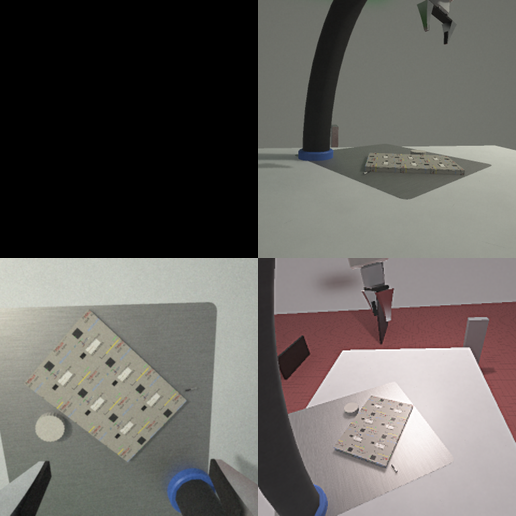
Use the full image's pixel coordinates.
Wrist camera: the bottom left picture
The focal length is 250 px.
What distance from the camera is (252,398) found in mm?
463

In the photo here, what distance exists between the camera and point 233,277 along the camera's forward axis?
0.402 m

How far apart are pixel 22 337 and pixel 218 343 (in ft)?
1.033

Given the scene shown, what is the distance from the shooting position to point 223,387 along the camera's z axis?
44.9 cm

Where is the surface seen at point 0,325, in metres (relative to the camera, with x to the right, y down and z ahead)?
(-0.188, -0.091, 0.372)

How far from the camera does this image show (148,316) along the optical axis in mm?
398

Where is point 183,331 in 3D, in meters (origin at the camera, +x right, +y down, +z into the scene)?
(0.088, -0.090, 0.412)

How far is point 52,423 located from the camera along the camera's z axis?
0.406 m

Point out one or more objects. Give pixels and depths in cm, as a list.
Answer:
- bolt [190, 389]: 43.6 cm
- cap [50, 426]: 40.7 cm
- book [105, 387]: 40.7 cm

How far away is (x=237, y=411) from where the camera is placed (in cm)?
46.6

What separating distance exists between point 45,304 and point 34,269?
5.0 cm

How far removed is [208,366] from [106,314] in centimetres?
19.3

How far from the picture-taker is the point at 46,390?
39.5cm

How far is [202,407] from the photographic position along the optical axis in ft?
1.486
